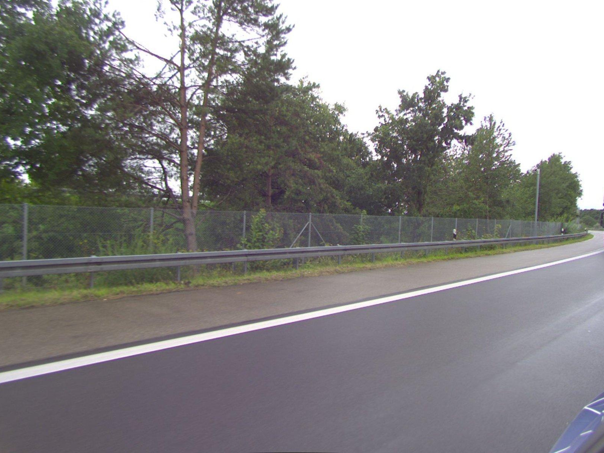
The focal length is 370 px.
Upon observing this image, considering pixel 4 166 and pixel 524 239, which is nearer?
pixel 4 166

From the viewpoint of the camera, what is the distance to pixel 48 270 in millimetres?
7415

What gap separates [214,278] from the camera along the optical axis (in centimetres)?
997

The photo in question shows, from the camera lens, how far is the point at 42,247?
47.4ft

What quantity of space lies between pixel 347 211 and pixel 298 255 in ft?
50.7

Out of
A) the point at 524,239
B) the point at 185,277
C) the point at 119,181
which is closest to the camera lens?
the point at 185,277

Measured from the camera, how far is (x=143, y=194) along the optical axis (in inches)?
526

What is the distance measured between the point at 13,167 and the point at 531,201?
53619mm

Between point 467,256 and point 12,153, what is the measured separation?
61.2 ft

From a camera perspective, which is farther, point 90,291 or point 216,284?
point 216,284

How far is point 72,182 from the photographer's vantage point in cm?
1203

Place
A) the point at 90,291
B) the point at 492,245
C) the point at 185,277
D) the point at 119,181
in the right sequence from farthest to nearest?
the point at 492,245
the point at 119,181
the point at 185,277
the point at 90,291

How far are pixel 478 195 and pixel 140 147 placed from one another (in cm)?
2674

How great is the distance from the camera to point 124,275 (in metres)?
8.90

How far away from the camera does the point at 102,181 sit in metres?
12.2

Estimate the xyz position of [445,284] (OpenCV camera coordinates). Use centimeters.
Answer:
(369, 142, 972)

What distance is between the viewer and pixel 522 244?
27.2 meters

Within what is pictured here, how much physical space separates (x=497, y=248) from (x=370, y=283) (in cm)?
1624

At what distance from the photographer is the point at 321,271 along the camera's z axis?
11.6 meters

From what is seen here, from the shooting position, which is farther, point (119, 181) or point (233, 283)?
point (119, 181)

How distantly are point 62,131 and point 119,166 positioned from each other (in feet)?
6.53

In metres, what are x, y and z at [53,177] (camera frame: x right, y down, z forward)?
(-7.60, -1.45, 11.28)

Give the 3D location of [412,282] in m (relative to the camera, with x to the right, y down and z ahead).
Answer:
(2.91, 1.42, 9.91)
